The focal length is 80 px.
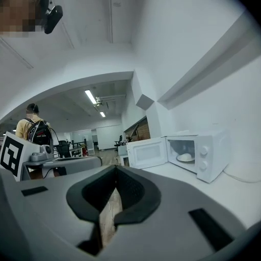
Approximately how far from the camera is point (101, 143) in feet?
14.775

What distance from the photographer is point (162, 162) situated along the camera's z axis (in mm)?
671

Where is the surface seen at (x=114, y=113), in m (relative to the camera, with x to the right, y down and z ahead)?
(-0.972, -1.091, 4.744)

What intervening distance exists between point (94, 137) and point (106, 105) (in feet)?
6.956

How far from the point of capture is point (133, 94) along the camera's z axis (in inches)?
56.11

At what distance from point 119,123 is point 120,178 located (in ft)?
15.194

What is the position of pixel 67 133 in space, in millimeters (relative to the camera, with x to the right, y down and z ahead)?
(-3828, 243, 3786)

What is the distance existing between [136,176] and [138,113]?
6.707 ft

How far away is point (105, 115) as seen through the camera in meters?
4.615

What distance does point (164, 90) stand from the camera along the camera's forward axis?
82.2 cm

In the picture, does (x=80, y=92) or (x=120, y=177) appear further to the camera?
(x=80, y=92)

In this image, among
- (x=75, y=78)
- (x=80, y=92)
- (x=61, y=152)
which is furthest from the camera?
(x=80, y=92)

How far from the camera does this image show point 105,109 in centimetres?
444.9

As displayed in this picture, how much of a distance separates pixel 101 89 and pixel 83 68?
1.879 meters

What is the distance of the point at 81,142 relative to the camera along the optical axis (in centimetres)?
404.2

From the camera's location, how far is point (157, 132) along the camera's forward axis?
1.127 m

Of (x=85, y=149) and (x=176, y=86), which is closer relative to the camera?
(x=176, y=86)

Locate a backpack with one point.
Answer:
(34,130)

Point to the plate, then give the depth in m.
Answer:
(186,158), 0.523 m
